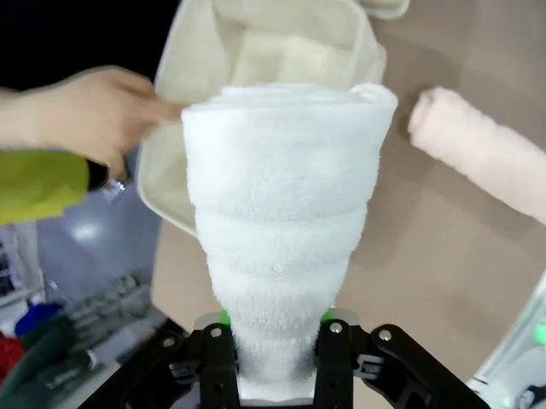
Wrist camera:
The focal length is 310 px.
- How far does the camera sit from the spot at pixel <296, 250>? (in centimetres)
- ~9.4 centimetres
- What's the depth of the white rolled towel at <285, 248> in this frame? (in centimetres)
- ~9.4 centimetres
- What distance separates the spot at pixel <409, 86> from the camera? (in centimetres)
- ~32.8 centimetres
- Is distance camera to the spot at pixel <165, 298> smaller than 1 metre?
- yes
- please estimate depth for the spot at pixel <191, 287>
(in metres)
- ~0.543 metres
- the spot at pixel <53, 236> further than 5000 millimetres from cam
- no
